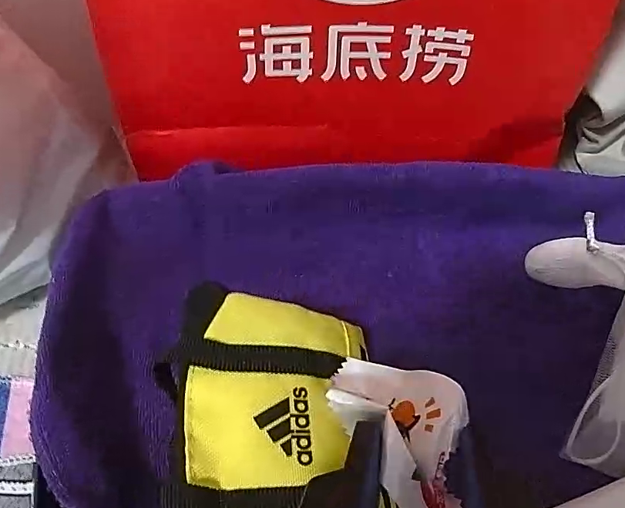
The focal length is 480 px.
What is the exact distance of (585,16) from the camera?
15.8 cm

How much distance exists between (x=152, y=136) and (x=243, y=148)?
0.05 meters

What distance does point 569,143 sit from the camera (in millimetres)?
265

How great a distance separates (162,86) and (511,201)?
0.560 feet

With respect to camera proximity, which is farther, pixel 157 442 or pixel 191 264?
pixel 191 264

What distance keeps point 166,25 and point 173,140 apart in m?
0.06

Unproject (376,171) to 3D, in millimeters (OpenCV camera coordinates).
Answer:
(28, -37, 210)

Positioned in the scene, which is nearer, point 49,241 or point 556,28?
point 556,28

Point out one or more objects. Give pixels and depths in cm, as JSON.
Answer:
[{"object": "small white sachet", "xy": [420, 437], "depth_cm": 11.9}, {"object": "yellow pouch", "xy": [258, 422], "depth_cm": 13.7}]

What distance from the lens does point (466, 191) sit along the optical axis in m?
0.21

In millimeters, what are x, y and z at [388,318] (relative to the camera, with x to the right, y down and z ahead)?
(32, 27, 198)

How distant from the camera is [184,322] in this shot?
19.5 centimetres

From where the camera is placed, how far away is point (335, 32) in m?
0.17

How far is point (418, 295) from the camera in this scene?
204 mm

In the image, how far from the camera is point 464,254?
0.22 metres

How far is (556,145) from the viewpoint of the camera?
0.22 metres

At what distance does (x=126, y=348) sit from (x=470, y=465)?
0.15 m

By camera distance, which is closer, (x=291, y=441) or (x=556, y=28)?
(x=291, y=441)
